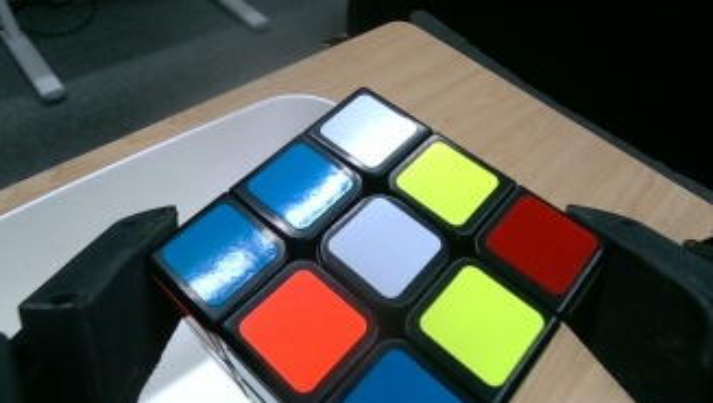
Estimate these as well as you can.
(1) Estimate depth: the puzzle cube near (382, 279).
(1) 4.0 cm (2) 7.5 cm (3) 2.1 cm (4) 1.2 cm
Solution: 2
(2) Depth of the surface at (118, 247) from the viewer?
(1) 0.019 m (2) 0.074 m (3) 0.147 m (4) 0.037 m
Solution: 2
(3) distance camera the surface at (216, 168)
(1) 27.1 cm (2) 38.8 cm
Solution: 1
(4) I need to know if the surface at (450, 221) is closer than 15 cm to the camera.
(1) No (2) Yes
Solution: 2
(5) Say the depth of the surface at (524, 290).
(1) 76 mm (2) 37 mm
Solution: 1
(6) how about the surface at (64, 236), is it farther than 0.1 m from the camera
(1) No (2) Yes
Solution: 2
